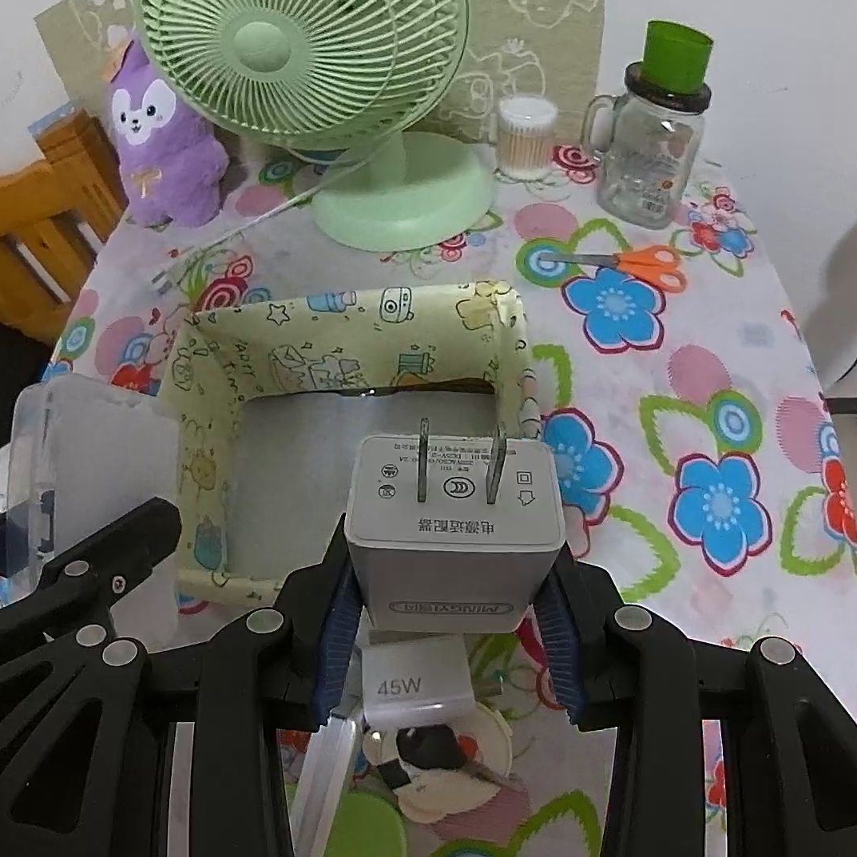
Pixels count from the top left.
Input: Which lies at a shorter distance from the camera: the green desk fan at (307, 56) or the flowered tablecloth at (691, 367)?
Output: the green desk fan
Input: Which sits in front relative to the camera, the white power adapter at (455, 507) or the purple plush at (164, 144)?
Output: the white power adapter
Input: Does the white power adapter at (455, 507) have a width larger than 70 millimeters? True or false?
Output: false
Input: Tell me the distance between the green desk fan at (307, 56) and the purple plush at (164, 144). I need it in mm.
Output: 258 millimeters
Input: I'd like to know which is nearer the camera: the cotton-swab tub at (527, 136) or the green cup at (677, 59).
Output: the green cup
